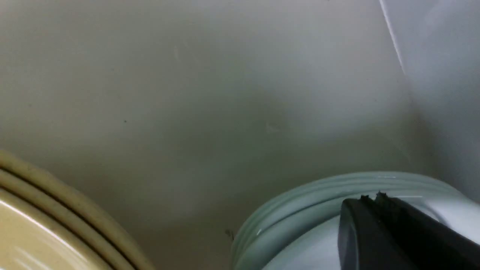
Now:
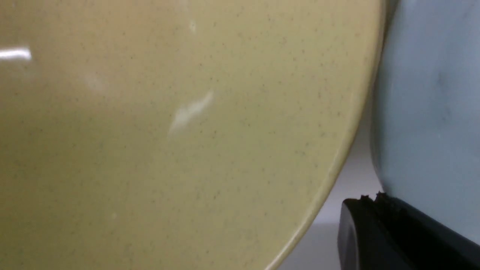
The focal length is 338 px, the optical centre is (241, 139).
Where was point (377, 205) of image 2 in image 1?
on the gripper
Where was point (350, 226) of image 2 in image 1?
on the gripper
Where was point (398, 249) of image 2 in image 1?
on the gripper
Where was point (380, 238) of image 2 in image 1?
on the gripper
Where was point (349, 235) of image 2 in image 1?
on the gripper
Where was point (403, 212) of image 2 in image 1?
on the gripper
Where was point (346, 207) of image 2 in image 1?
on the gripper
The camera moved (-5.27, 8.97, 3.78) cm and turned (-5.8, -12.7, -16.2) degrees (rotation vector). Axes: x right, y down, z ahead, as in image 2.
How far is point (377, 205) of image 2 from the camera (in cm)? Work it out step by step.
Match in image 1: it moves with the camera, so can't triangulate
Estimated depth ≈ 11.0 cm
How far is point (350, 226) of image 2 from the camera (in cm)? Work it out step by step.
Match in image 1: it moves with the camera, so can't triangulate
Estimated depth ≈ 10.4 cm
